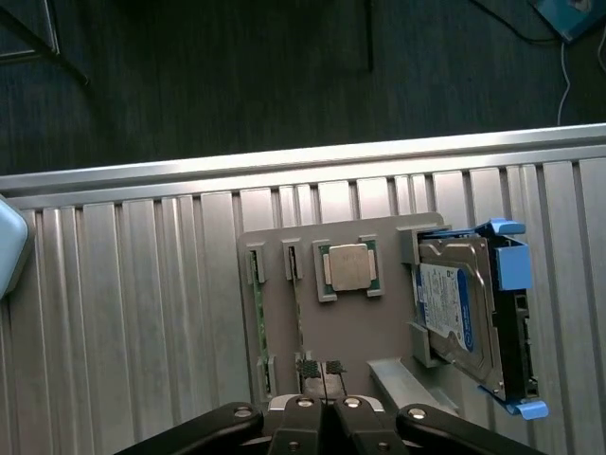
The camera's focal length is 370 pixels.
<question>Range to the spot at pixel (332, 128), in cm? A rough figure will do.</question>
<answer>125 cm</answer>
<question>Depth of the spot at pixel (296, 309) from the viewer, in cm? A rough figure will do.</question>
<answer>36 cm</answer>
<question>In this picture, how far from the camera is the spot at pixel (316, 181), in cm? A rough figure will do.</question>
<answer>38 cm</answer>
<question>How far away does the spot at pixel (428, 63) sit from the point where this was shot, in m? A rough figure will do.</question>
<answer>1.29 m</answer>
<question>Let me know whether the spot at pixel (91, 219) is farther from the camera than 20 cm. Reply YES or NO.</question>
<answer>YES</answer>
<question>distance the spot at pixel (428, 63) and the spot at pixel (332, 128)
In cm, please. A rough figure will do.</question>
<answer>41 cm</answer>
